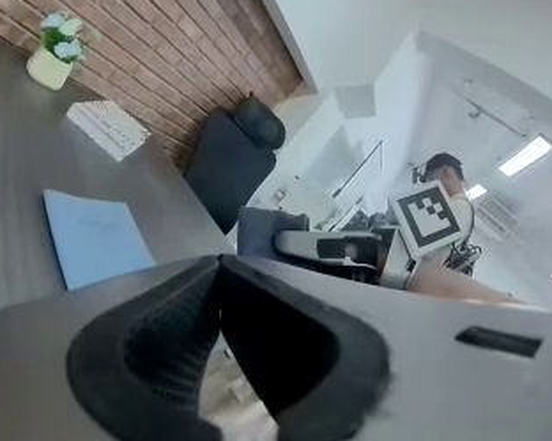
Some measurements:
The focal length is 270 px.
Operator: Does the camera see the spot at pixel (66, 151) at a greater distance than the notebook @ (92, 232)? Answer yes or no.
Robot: yes
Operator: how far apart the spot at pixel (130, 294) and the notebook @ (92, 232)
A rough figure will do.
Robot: 313mm
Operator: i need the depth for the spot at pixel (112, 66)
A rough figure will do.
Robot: 632mm
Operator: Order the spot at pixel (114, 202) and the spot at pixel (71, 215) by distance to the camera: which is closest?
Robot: the spot at pixel (71, 215)
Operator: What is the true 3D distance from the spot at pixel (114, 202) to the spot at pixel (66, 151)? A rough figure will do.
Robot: 140mm
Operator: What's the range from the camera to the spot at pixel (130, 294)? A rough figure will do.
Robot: 78mm
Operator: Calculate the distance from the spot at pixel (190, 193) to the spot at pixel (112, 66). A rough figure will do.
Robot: 488mm
